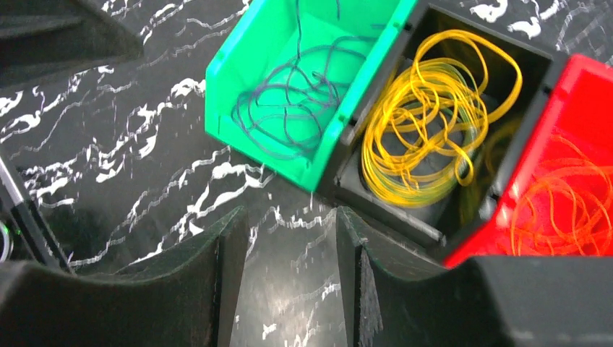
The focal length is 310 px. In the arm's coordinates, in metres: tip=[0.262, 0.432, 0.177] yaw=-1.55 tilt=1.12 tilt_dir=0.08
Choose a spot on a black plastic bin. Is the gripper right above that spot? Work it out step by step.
Black plastic bin: at (476, 199)
Spot straight below the gripper: (317, 233)
Gap right in the image ≈ 0.122 m
Gap up in the image ≈ 0.018 m
Image right, in the arm's axes = (cos(yaw), sin(yaw)) = (cos(-1.55), sin(-1.55)) = (0.021, -1.000)
Image up, in the arm's axes = (-sin(yaw), cos(yaw)) = (1.000, 0.021)
Move = gap right · image right + gap up · image up = 0.122 · (0.021, -1.000) + 0.018 · (1.000, 0.021) = (0.021, -0.122) m
Target = tip + move = (0.262, 0.432) + (0.021, -0.122) = (0.283, 0.310) m
Distance to move = √(0.021² + (-0.122)²) = 0.124 m
Lined up (within 0.02 m)? 0.124 ≥ 0.02, so no
